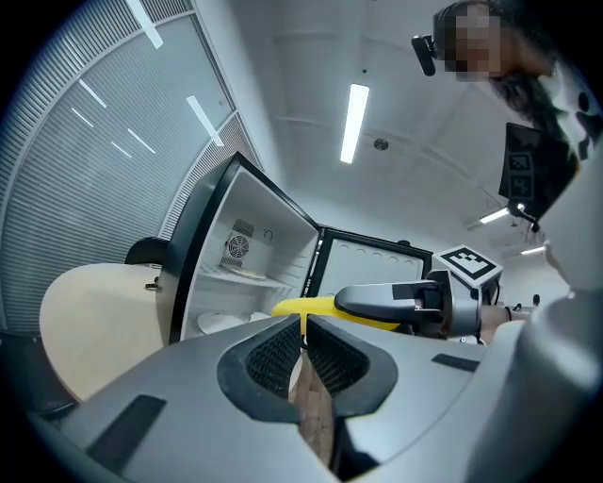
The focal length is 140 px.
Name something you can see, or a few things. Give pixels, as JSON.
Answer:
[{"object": "corn", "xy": [311, 307]}]

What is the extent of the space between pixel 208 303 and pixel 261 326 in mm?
479

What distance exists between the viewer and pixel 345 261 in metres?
0.487

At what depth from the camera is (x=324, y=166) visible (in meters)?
3.095

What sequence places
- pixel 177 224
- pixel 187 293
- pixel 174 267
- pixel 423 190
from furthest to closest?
pixel 423 190 > pixel 177 224 > pixel 174 267 > pixel 187 293

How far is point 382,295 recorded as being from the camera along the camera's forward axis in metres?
0.113

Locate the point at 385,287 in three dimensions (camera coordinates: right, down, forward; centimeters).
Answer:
(7.8, 4.2, 11.9)

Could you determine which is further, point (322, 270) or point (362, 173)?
point (362, 173)

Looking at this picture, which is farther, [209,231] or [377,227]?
[377,227]

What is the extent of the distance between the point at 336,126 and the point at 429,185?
244.3cm

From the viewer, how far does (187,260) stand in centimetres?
20.9

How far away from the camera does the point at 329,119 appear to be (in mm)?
2015

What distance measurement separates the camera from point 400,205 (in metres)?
2.806

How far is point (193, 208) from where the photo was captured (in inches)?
11.31

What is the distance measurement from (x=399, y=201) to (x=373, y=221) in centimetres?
85.4

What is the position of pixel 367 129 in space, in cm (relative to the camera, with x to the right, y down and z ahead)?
(120.1, -206.0, 207.6)

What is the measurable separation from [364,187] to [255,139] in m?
2.457

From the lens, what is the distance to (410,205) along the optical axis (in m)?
2.779
